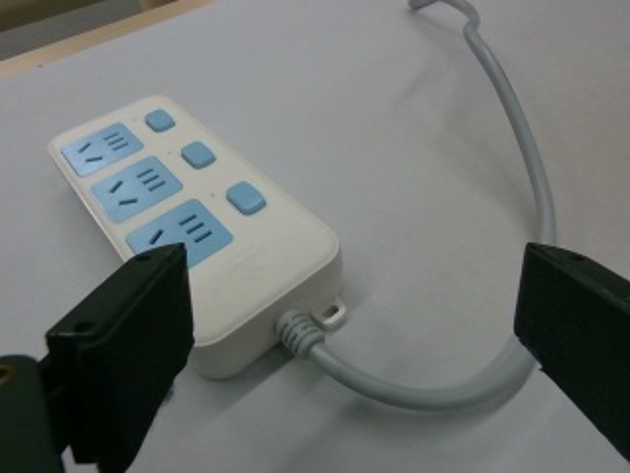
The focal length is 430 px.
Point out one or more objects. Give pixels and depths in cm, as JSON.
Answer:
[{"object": "blue button", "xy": [197, 154], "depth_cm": 20.4}]

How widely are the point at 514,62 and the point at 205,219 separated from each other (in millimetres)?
270

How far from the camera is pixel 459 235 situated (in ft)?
0.66

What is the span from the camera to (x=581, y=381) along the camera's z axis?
0.08 meters

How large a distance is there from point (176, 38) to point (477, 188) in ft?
0.96

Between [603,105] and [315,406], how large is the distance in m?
0.27

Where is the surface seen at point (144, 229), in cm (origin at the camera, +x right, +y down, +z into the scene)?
(-7.0, -0.3, 17.6)

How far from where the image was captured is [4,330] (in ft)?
0.60

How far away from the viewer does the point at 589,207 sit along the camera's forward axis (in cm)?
21.2

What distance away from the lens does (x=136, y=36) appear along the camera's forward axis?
0.38m

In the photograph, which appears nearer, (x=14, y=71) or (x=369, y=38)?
(x=369, y=38)

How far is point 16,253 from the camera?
0.699ft

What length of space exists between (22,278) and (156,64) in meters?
0.21

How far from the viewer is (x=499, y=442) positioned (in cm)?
14.3

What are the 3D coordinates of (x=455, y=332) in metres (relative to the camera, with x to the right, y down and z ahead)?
(0.057, 0.038, 0.171)

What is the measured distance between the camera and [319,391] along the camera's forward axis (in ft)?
0.52

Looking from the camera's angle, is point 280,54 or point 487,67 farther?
point 280,54

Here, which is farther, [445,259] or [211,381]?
[445,259]
